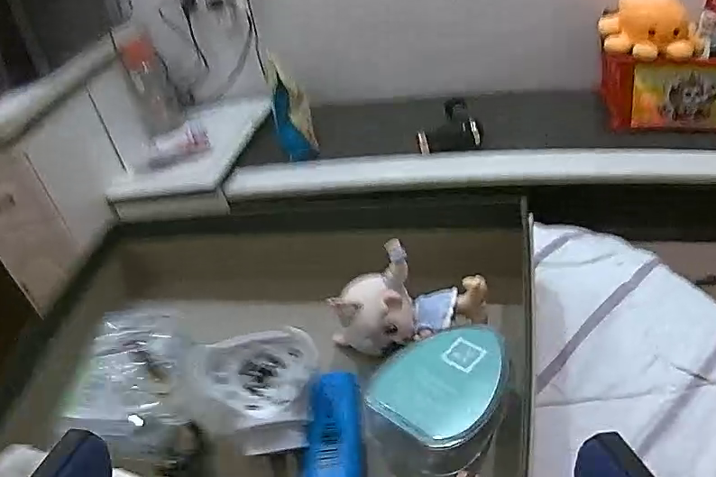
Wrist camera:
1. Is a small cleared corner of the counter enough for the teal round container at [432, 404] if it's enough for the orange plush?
Yes
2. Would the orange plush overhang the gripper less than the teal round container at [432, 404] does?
No
